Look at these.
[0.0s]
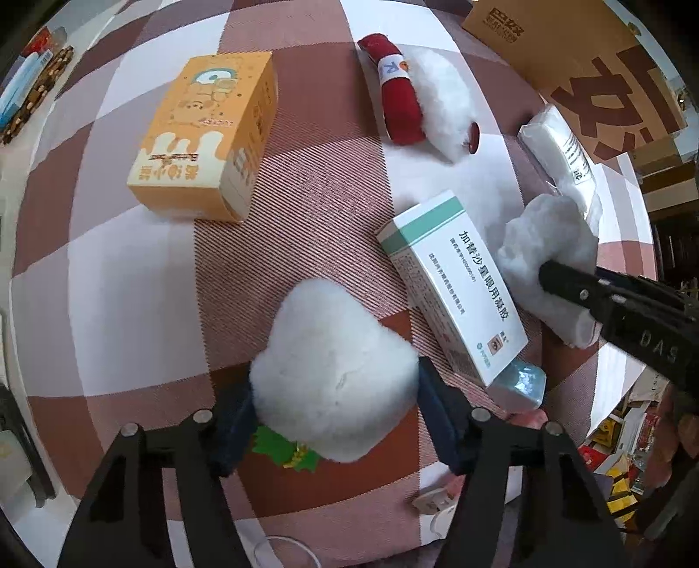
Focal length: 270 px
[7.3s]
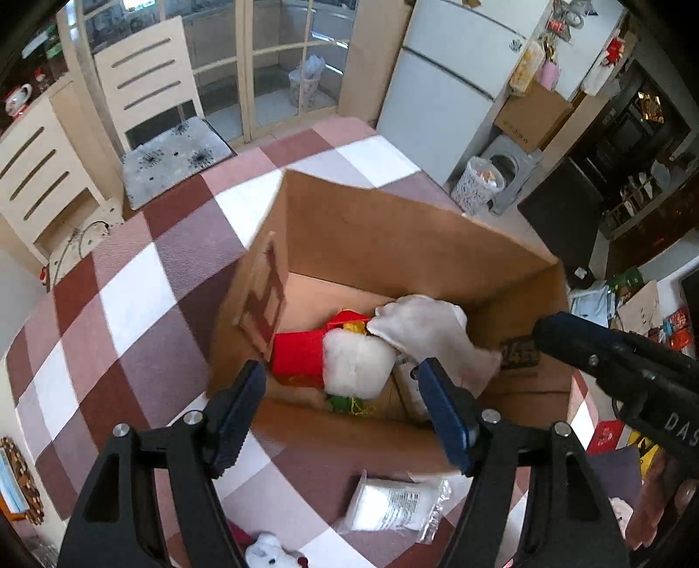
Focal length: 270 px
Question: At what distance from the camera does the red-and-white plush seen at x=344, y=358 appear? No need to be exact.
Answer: 10 inches

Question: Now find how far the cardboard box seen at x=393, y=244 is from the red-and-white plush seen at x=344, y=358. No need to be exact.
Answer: 4 inches

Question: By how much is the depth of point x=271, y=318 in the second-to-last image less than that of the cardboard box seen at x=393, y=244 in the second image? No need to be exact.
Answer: 3 inches

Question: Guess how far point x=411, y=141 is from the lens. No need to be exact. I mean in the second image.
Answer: 54 inches

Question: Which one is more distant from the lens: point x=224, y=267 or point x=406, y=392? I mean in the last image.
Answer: Point x=224, y=267

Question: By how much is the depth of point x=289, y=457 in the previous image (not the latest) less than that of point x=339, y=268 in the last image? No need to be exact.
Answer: 6 inches

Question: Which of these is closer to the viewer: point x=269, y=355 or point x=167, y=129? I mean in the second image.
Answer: Point x=269, y=355

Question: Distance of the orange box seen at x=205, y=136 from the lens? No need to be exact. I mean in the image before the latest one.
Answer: 3 inches

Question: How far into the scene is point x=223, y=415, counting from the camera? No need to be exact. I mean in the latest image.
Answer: 3 inches

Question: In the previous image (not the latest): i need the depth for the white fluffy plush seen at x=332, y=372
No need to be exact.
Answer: 4 inches

